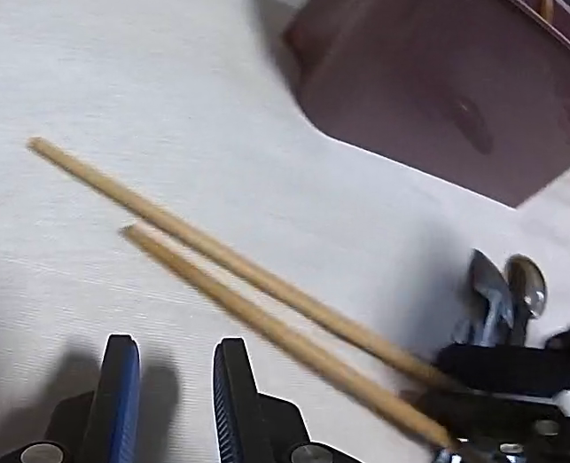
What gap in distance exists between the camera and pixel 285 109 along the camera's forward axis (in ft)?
0.796

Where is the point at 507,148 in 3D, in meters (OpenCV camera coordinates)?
(0.121, -0.042, 0.273)

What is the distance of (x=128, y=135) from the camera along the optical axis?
183 millimetres

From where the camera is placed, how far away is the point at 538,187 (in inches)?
12.25

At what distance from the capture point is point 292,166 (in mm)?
223

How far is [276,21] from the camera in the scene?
0.283 metres

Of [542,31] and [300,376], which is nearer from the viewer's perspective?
[300,376]

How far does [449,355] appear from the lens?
0.675 ft

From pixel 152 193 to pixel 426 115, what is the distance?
0.137 meters

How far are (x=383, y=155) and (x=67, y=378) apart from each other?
0.188 metres

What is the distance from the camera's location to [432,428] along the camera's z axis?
0.596 feet

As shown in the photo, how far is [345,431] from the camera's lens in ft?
0.562

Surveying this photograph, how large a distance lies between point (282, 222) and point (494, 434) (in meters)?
0.108

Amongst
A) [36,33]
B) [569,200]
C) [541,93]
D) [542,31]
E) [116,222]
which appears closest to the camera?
[116,222]

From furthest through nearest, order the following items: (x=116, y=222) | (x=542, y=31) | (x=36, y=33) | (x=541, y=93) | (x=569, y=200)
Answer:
1. (x=569, y=200)
2. (x=541, y=93)
3. (x=542, y=31)
4. (x=36, y=33)
5. (x=116, y=222)

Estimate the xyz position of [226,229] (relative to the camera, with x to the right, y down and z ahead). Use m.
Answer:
(-0.020, -0.001, 0.186)

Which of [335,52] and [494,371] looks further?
[335,52]

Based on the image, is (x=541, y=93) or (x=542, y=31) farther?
(x=541, y=93)

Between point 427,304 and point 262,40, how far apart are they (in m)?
0.150

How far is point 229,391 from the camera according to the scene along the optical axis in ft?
0.343

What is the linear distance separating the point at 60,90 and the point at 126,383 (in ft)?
0.396

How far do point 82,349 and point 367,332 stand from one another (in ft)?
0.337

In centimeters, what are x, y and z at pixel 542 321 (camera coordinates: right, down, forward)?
(14.6, 5.0, 27.9)
